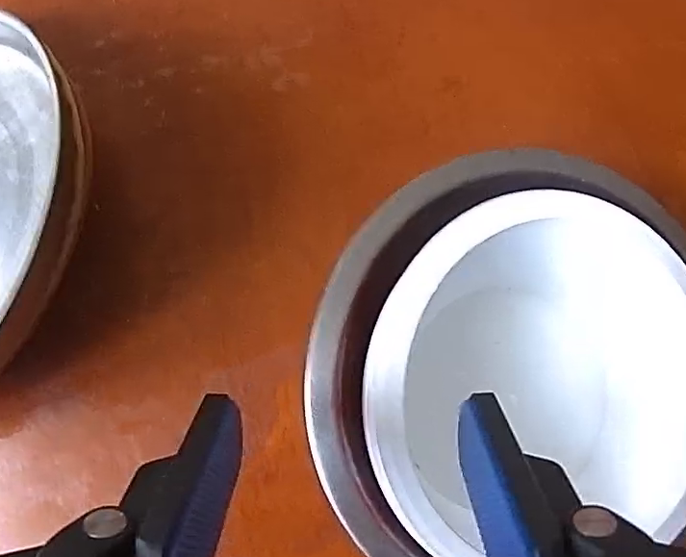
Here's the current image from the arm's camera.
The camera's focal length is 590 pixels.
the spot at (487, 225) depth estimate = 154 millimetres
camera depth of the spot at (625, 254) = 157 millimetres
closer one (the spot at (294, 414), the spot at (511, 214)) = The spot at (511, 214)
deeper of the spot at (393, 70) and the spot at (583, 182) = The spot at (393, 70)
